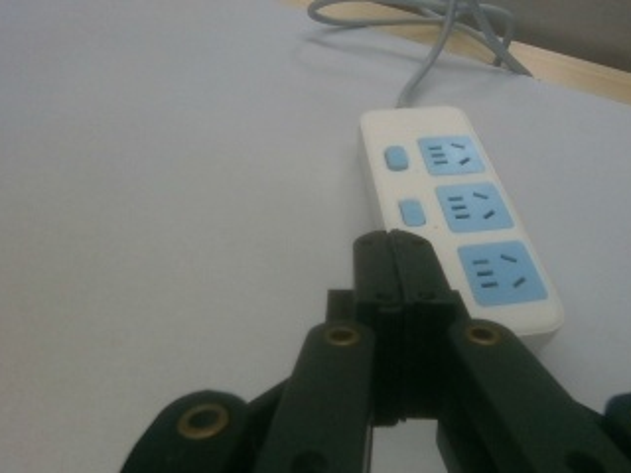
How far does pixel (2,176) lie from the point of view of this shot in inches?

11.5

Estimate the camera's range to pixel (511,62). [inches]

13.8

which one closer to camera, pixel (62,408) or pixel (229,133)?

pixel (62,408)

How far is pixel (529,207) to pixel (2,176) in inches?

13.3

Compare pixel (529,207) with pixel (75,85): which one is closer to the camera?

pixel (529,207)

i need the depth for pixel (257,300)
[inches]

8.9

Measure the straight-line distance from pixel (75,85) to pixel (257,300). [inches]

10.1

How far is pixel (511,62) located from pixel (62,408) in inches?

15.3

